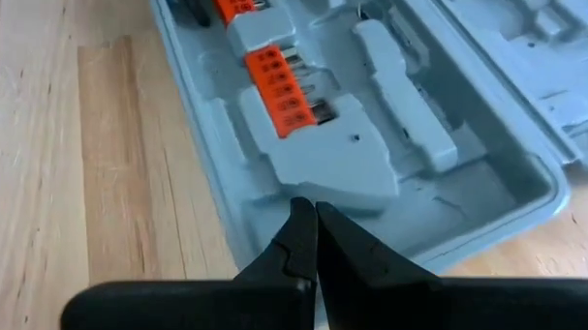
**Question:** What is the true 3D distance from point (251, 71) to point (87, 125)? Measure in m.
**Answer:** Best guess: 0.089 m.

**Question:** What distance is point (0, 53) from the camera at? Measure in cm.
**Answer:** Close to 17.5 cm.

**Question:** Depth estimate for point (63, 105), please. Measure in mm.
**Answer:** Somewhere near 162 mm.

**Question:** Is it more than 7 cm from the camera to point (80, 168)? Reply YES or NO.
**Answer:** YES

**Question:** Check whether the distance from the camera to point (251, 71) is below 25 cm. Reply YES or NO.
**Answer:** YES

